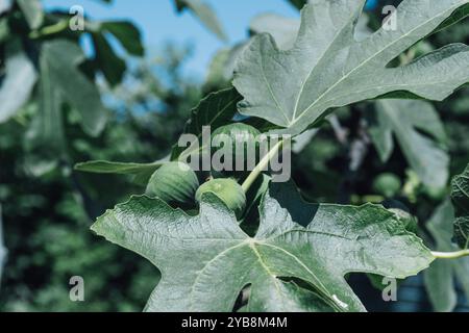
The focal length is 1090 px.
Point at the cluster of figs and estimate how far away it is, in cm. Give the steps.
Pixel: (190, 184)
Edges: (149, 196), (260, 133)
Apparent size = √((260 - 149)² + (196 - 133)²) = 128 px
Actual size ≈ 8.6 cm
Depth = focal length × actual size / apparent size = 1090 × 8.6 / 128 = 73.2 cm
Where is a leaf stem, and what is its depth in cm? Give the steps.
Pixel: (261, 167)
Edges: (243, 189), (281, 141)
Apparent size = √((281 - 243)² + (189 - 141)²) = 61 px
Actual size ≈ 4.2 cm
Depth = focal length × actual size / apparent size = 1090 × 4.2 / 61 = 75.0 cm
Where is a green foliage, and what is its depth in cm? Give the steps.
Pixel: (264, 253)
Edges: (92, 228), (429, 256)
Apparent size = √((429 - 92)² + (256 - 228)²) = 338 px
Actual size ≈ 21.6 cm
Depth = focal length × actual size / apparent size = 1090 × 21.6 / 338 = 69.7 cm
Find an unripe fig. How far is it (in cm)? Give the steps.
Pixel: (173, 183)
Edges: (147, 185), (198, 181)
Apparent size = √((198 - 147)² + (185 - 181)²) = 51 px
Actual size ≈ 3.5 cm
Depth = focal length × actual size / apparent size = 1090 × 3.5 / 51 = 74.8 cm
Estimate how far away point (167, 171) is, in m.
0.739
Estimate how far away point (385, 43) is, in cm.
75.3
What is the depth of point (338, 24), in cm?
77.1
